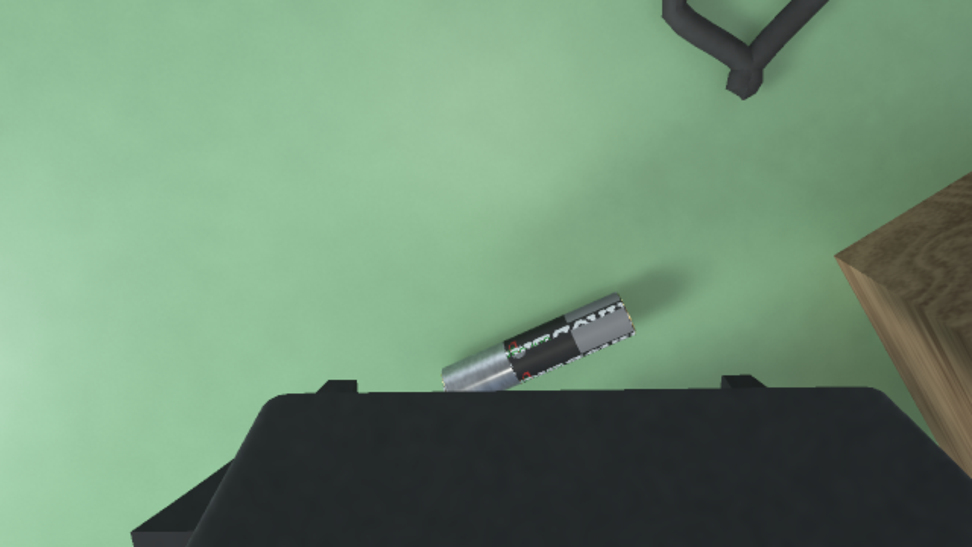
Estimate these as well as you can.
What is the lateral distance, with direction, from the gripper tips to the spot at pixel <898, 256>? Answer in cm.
8 cm right.
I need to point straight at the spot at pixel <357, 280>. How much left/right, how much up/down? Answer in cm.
4 cm left and 1 cm up.
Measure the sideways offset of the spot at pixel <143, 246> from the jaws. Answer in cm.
9 cm left.
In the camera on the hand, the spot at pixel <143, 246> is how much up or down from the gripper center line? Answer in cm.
2 cm up.
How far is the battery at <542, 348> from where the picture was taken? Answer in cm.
16 cm.
